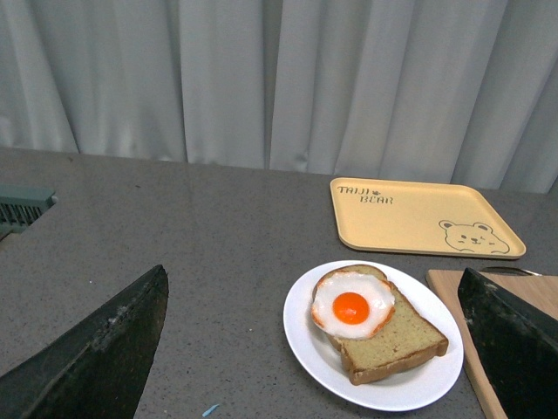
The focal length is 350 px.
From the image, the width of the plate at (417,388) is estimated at 19.4 cm.
